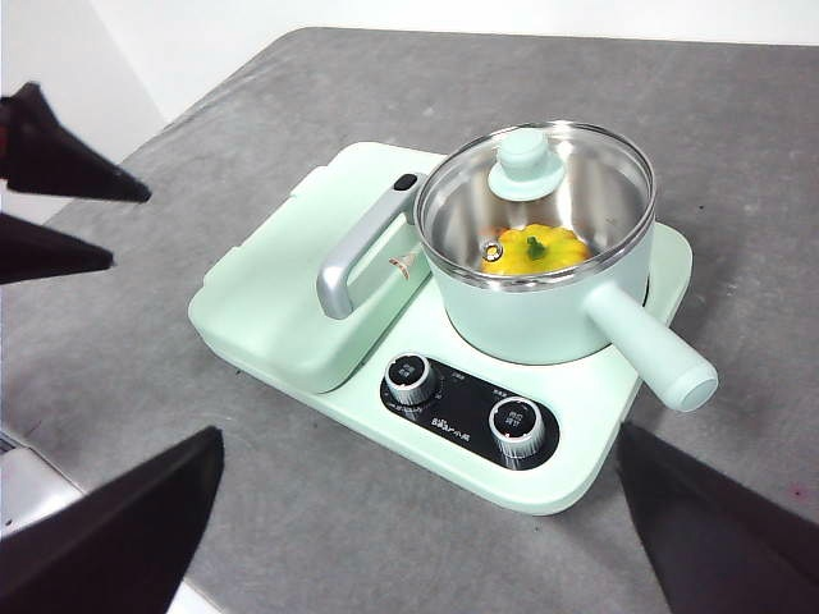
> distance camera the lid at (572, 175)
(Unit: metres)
0.402 metres.
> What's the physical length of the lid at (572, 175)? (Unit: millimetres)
155 millimetres.
